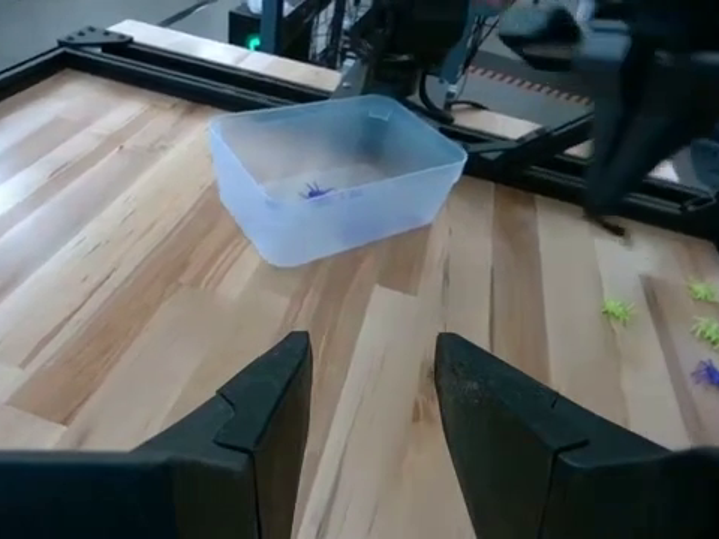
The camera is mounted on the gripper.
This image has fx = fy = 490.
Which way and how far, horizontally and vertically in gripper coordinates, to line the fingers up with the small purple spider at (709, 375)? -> 26.3 cm to the right, 13.4 cm down
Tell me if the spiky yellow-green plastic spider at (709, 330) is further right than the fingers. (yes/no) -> yes
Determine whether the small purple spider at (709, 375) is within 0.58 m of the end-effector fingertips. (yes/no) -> yes
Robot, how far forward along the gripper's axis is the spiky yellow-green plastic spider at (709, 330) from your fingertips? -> 25.4 cm
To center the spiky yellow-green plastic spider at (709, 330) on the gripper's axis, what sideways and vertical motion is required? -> 29.2 cm to the right, 12.0 cm down
